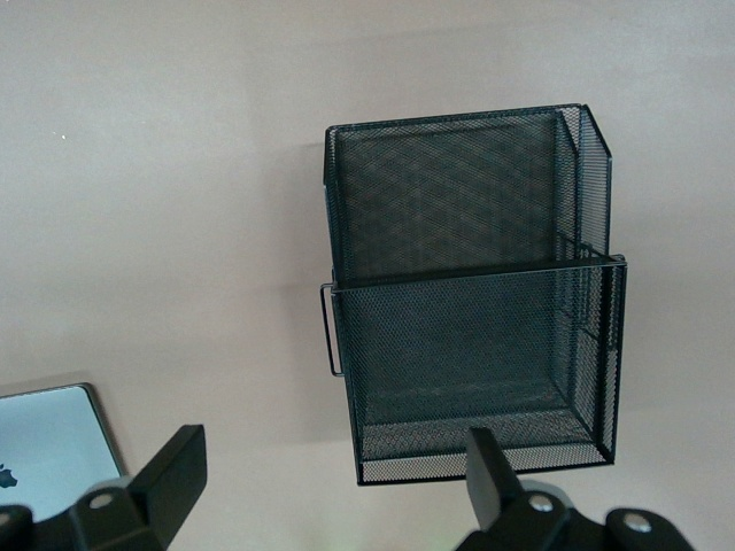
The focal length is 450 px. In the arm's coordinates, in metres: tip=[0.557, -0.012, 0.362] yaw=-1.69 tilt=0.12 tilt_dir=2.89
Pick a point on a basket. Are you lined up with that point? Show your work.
Basket: pixel (476, 292)
Where the gripper would land: (358, 289)
Offset right in the picture ≈ 0.133 m
Offset up in the picture ≈ -0.044 m
Picture right, in the arm's axes = (cos(yaw), sin(yaw)) = (cos(-1.69), sin(-1.69)) = (-0.119, -0.993)
Picture up, in the arm's axes = (-sin(yaw), cos(yaw)) = (0.993, -0.119)
Move = offset right * picture right + offset up * picture up = 0.133 * (-0.119, -0.993) + (-0.044) * (0.993, -0.119) = (-0.060, -0.127) m
New position = tip + move = (0.557, -0.012) + (-0.060, -0.127) = (0.497, -0.139) m
Distance to move = sqrt((-0.060)^2 + (-0.127)^2) = 0.140 m
Lined up (within 0.02 m)? 0.140 >= 0.02, so no
